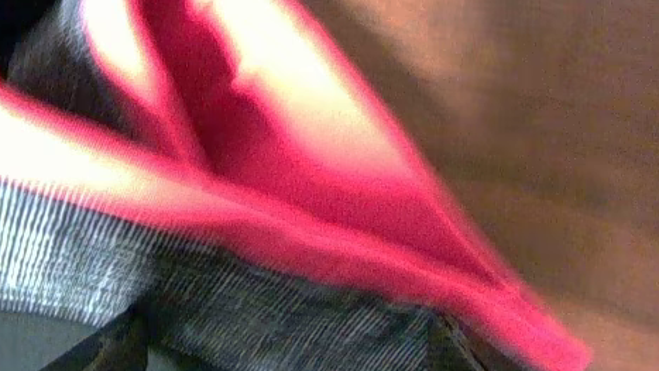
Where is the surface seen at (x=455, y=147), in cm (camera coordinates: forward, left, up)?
(13.5, -3.6, 1.1)

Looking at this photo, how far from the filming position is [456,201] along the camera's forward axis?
13.5cm

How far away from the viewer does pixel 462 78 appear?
136 millimetres

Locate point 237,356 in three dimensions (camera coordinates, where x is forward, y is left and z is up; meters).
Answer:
(0.120, 0.024, -0.045)

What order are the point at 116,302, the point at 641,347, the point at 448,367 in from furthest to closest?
the point at 641,347, the point at 116,302, the point at 448,367

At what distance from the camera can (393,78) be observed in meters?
0.136

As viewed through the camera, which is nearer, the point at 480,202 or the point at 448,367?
the point at 448,367

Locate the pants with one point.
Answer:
[263,311]

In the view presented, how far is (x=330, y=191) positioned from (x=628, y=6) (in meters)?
0.100

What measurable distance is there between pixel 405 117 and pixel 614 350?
0.281ft

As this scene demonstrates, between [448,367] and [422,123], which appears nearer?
[448,367]

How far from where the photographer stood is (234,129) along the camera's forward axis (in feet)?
0.407

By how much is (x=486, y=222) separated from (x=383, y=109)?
0.044m

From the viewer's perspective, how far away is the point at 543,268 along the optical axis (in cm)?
13.3

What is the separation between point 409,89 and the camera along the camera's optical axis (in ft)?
0.447

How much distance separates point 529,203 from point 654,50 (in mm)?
55

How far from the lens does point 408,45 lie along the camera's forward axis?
0.137 m

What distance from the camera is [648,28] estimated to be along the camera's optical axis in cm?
13.6
